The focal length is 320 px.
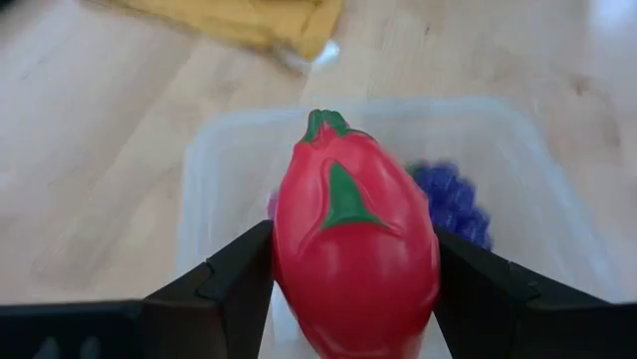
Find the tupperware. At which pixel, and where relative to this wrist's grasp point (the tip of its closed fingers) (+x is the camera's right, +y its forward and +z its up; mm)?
(215,189), offset (-75, 88, 15)

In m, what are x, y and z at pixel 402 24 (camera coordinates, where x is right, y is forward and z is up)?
(0.073, 0.287, 0.141)

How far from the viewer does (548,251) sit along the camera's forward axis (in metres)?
0.19

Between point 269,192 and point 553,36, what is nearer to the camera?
point 269,192

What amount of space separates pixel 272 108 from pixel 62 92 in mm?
149

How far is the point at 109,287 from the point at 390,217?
0.16 m

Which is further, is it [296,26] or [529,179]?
[296,26]

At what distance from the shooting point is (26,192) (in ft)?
0.62

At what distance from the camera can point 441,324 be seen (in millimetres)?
90

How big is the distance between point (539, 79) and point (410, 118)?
0.411ft

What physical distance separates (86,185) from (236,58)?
13.9 centimetres

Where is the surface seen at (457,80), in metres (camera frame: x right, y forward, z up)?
(0.109, 0.257, 0.082)

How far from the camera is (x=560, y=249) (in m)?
0.19

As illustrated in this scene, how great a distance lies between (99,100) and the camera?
22.4 centimetres

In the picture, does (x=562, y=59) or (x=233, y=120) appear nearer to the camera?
(x=233, y=120)

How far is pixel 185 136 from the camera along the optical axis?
0.705 feet

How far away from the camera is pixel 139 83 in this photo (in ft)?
0.77

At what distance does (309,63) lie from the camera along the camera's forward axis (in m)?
0.25
